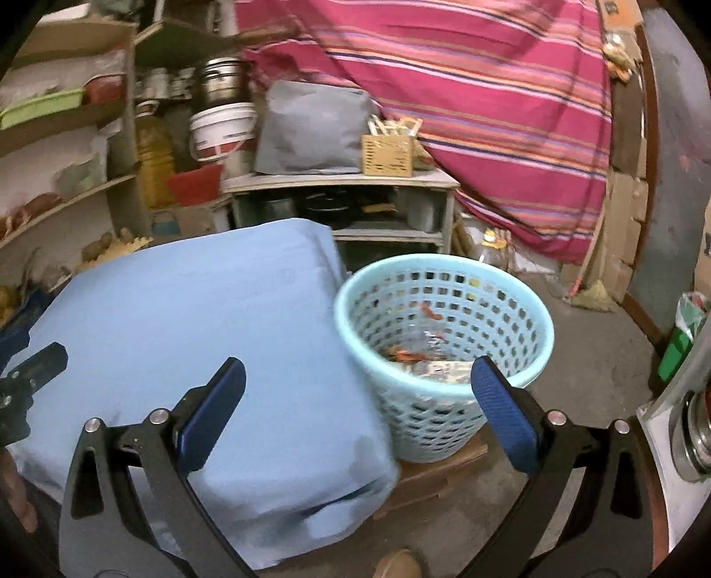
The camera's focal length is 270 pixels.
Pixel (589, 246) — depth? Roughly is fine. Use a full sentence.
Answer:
The camera is separated from pixel (589, 246) by 1.11 m.
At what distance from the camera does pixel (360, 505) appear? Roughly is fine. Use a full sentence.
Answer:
Pixel (360, 505) appears at a camera distance of 0.16 m.
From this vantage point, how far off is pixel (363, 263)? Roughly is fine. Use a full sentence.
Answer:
The estimated depth of pixel (363, 263) from the camera is 1.19 m.
